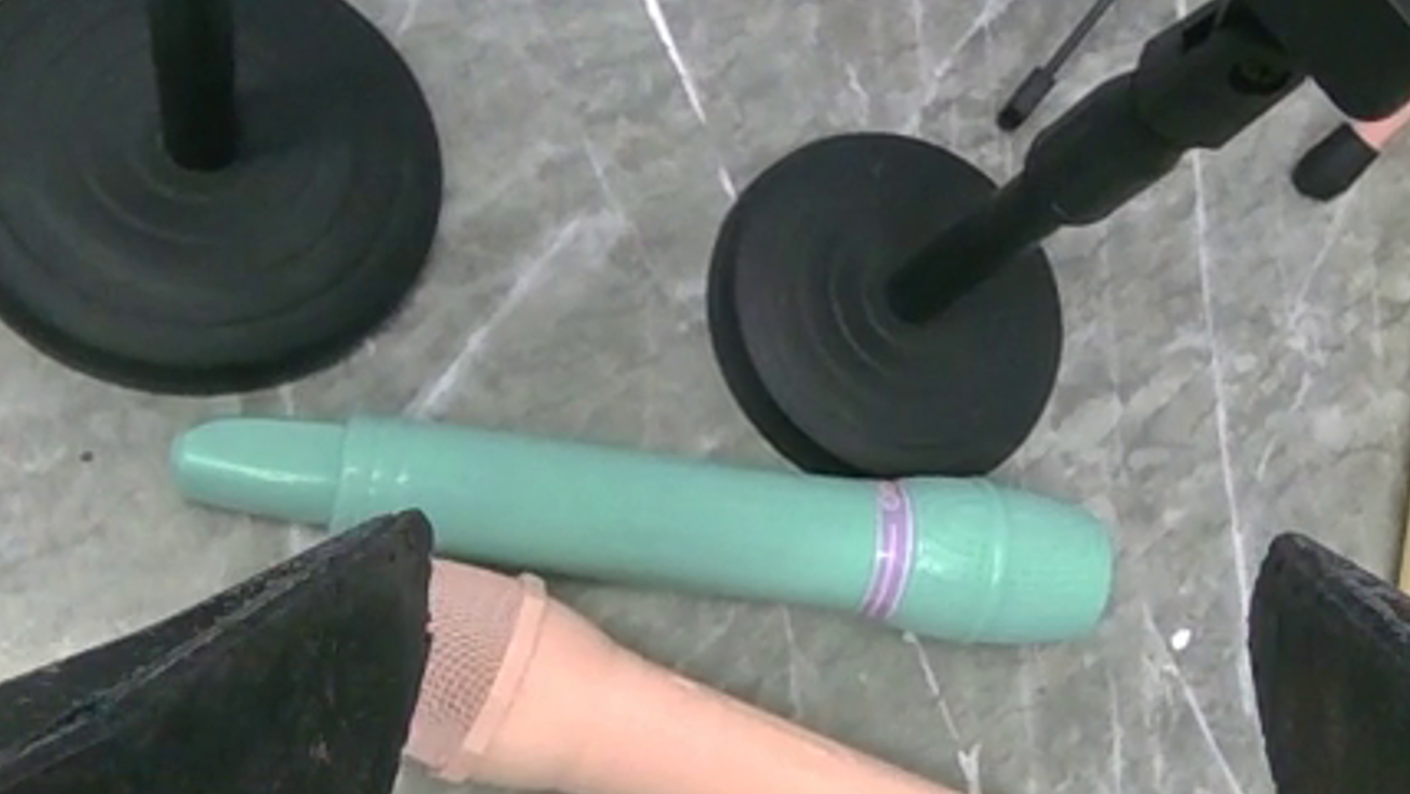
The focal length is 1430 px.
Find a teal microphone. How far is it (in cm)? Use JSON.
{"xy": [950, 558], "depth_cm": 37.0}
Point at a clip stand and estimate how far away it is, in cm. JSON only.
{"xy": [182, 140], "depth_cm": 32.4}
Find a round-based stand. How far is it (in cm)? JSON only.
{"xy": [881, 397], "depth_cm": 40.1}
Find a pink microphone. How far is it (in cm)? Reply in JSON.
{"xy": [551, 716], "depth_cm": 31.6}
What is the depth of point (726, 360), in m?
0.398
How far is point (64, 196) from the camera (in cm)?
32.3
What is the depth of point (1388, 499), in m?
0.491
